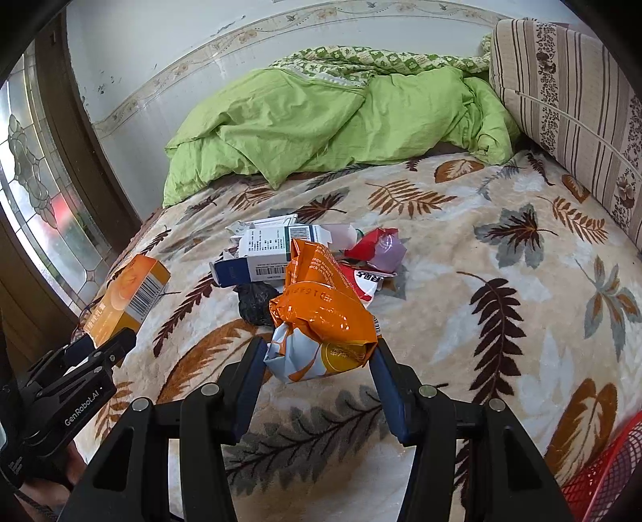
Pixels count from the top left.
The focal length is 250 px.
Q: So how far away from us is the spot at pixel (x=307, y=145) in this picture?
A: Looks like 52.3 cm.
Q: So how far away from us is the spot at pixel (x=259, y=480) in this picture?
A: Looks like 14.6 cm.
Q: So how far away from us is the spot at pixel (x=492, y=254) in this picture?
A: Looks like 25.2 cm.
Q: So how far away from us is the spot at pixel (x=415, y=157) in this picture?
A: Looks like 53.3 cm.
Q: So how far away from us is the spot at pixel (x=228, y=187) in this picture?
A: Looks like 62.5 cm.
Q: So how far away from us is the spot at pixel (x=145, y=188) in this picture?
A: Looks like 95.3 cm.
